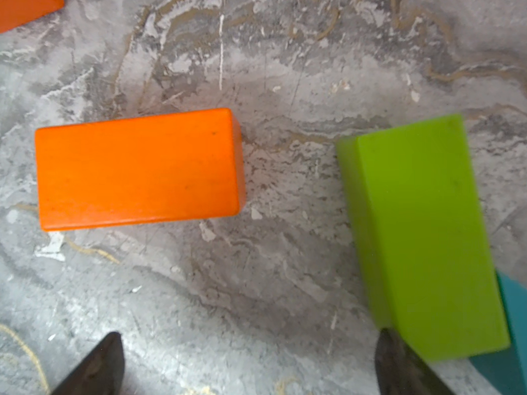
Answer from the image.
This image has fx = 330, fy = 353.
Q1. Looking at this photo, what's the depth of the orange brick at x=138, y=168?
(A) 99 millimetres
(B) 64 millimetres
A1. (A) 99 millimetres

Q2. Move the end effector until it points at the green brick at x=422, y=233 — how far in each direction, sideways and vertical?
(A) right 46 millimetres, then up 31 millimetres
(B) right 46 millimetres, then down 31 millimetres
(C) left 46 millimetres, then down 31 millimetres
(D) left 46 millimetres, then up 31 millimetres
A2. (A) right 46 millimetres, then up 31 millimetres

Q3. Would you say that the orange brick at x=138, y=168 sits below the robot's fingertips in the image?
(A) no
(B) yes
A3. (A) no

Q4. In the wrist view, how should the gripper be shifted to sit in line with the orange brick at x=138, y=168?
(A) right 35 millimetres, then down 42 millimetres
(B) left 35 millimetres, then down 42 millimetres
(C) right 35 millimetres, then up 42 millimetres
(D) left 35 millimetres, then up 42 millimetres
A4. (D) left 35 millimetres, then up 42 millimetres

